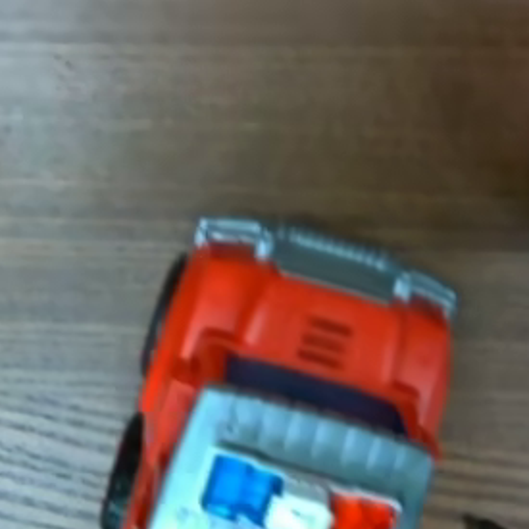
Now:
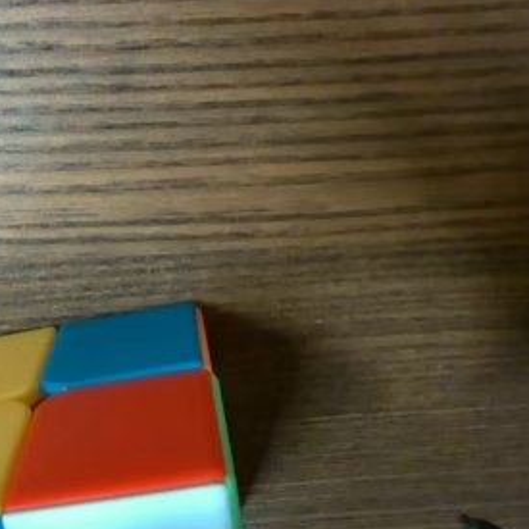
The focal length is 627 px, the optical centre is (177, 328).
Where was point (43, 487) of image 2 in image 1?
out of view
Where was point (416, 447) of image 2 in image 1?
out of view
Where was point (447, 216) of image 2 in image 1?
out of view
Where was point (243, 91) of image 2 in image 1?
out of view
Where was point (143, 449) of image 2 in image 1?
out of view
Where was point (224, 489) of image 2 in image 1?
out of view
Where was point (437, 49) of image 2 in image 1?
out of view
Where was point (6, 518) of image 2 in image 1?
out of view
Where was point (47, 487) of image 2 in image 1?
out of view
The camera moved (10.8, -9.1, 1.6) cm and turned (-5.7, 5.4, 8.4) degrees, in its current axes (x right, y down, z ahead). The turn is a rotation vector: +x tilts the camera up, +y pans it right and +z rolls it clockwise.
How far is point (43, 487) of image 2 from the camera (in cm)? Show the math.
Match in image 1: out of view, so can't triangulate
Depth ≈ 6.8 cm
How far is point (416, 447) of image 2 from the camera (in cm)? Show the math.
Match in image 1: out of view, so can't triangulate
Depth ≈ 12.4 cm
